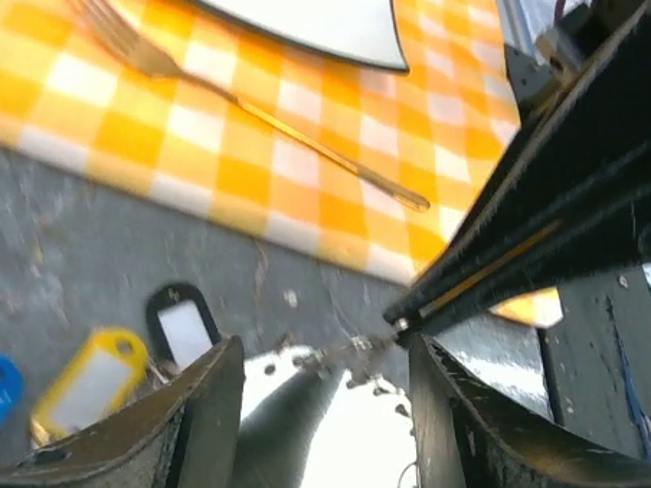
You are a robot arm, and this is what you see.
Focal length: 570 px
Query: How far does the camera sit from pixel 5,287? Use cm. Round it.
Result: roughly 20 centimeters
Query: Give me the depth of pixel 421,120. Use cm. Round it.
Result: roughly 37 centimeters
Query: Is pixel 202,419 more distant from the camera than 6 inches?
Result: nope
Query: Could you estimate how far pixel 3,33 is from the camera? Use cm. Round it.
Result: roughly 25 centimeters
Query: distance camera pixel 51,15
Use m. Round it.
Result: roughly 0.27 meters
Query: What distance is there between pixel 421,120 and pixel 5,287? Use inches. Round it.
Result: roughly 10 inches
